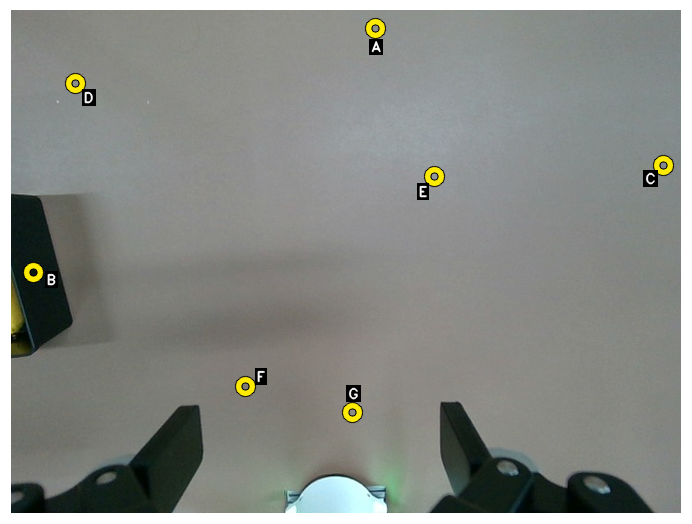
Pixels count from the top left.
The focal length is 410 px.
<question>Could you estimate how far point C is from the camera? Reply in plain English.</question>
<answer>That's 64.6 cm.</answer>
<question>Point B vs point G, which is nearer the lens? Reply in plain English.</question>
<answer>The closer one is point B.</answer>
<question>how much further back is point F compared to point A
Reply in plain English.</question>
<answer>11.1 cm.</answer>
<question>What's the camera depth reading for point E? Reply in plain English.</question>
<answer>Maybe 65.1 cm.</answer>
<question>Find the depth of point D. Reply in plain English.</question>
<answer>62.7 cm or so.</answer>
